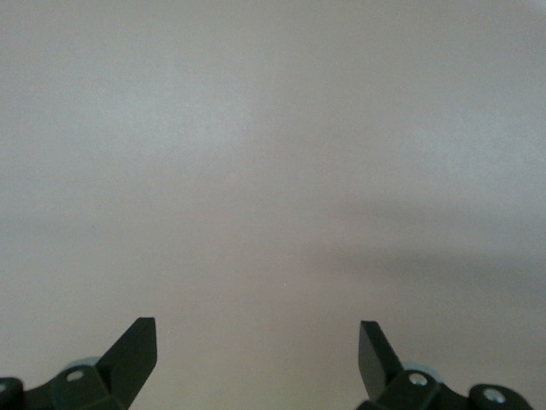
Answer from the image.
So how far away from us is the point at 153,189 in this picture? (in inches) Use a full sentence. The point at 153,189 lies at roughly 23.4 inches from the camera.
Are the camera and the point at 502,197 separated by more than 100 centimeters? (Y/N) N
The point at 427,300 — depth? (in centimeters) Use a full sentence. Along the camera's viewing axis, the point at 427,300 is 59.3 centimeters out.
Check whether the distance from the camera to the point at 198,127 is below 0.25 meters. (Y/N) N
